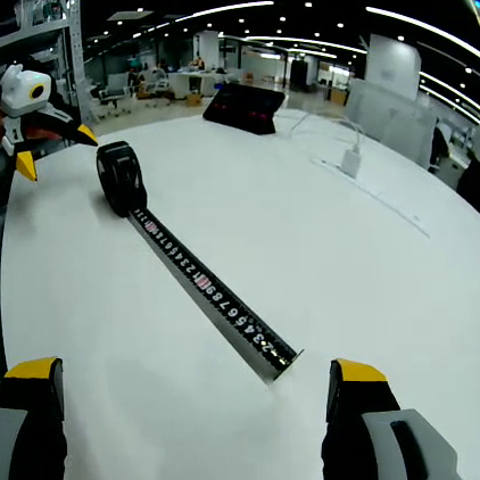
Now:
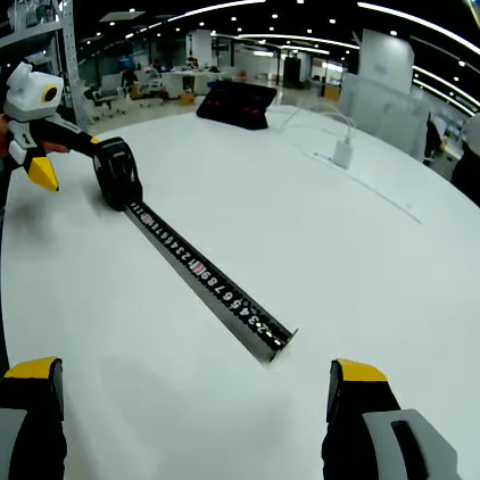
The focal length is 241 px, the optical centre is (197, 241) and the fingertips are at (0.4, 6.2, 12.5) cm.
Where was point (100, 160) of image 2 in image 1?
[104, 165]
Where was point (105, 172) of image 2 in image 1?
[108, 177]
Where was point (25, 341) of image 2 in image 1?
[26, 344]
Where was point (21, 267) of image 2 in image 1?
[21, 267]
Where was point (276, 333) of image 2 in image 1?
[281, 352]
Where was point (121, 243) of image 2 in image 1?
[123, 248]
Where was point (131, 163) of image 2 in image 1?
[135, 168]
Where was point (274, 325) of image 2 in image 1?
[279, 344]
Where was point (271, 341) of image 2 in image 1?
[275, 361]
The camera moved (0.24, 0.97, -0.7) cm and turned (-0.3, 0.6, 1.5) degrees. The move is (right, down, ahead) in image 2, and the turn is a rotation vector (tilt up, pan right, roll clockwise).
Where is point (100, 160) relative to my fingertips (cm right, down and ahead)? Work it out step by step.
In image 1: (104, 165)
Lens distortion: too large to triangulate
Estimated depth ~ 28.4 cm
Right of the camera ~ -12.5 cm
Down from the camera ~ -10.5 cm
Offset = (right, down, depth) - fingertips = (-12.5, -10.5, 28.4) - (0.4, 6.2, 12.5) = (-12.9, -16.7, 15.9) cm
If I closed now, would that point be between the fingertips? no
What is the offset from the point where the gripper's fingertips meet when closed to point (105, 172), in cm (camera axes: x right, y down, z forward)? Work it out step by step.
In image 1: (108, 177)
Lens distortion: too large to triangulate
Estimated depth ~ 28.6 cm
Right of the camera ~ -11.8 cm
Down from the camera ~ -8.9 cm
Offset = (right, down, depth) - fingertips = (-11.8, -8.9, 28.6) - (0.4, 6.2, 12.5) = (-12.2, -15.1, 16.1) cm
If I closed now, would that point be between the fingertips? no
